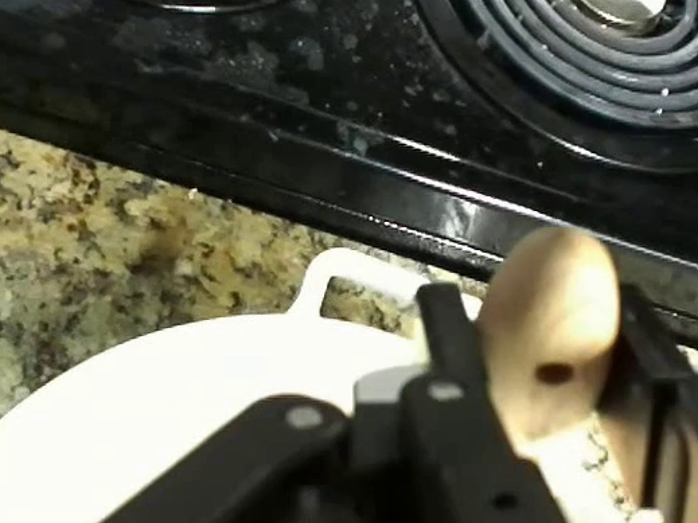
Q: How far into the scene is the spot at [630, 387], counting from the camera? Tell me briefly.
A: Close to 6 inches.
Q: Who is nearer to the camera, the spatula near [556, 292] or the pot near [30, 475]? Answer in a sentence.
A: The spatula sits closer.
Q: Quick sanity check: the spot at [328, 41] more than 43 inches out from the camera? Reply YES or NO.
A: NO
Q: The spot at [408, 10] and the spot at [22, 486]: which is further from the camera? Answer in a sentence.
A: The more distant is the spot at [408, 10].
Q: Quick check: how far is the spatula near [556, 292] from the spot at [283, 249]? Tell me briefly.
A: Roughly 13 inches in a straight line.
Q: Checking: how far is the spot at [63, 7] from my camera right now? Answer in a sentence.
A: That's 17 inches.
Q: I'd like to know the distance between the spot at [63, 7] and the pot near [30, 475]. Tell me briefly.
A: Estimated: 9 inches.
